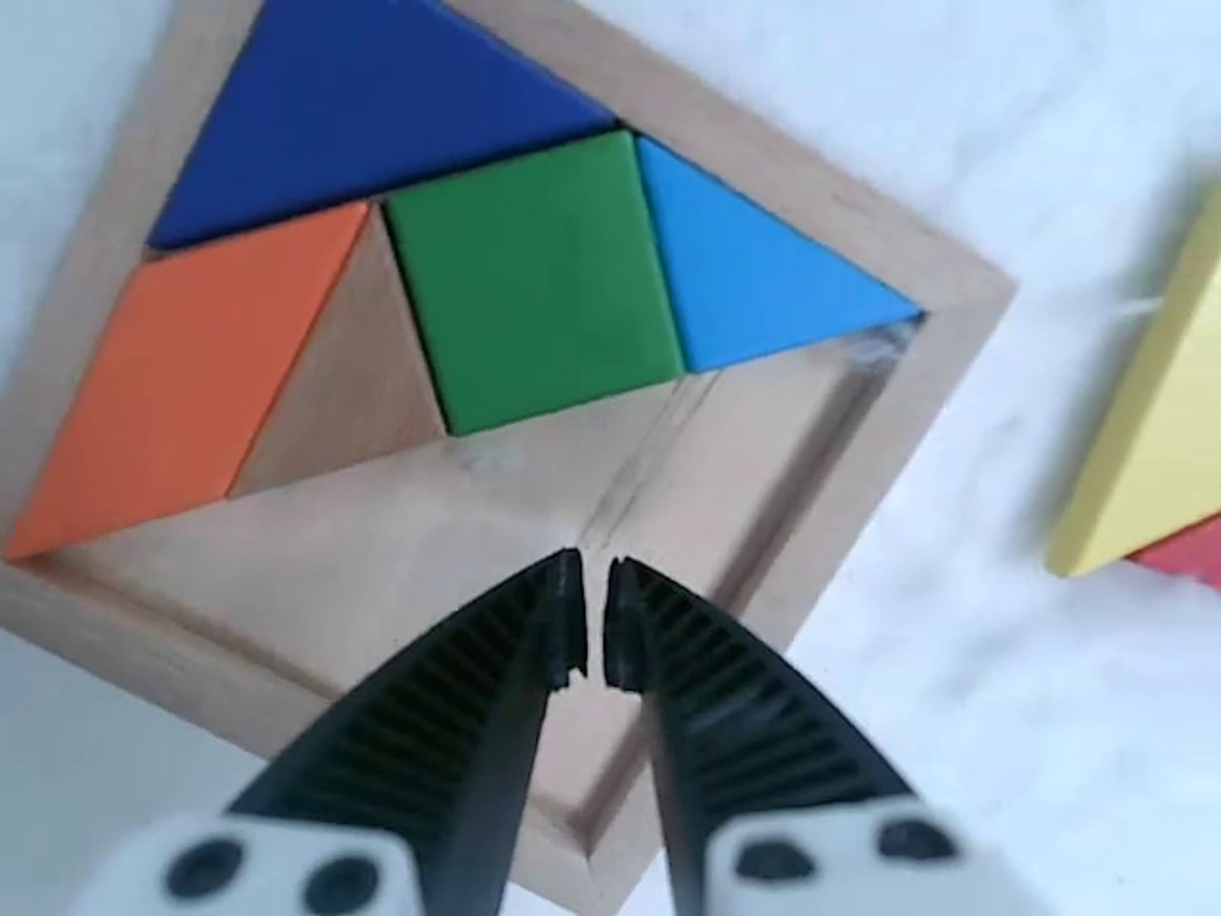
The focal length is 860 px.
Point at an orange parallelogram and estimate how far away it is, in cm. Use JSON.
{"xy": [174, 401], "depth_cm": 13.2}
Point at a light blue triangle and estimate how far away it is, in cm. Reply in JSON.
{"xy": [754, 258], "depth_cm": 12.9}
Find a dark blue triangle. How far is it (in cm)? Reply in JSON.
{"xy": [365, 98], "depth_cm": 12.6}
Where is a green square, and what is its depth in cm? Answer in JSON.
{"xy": [537, 277], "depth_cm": 12.9}
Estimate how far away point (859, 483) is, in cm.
13.7
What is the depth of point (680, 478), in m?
0.142
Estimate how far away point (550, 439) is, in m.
0.141
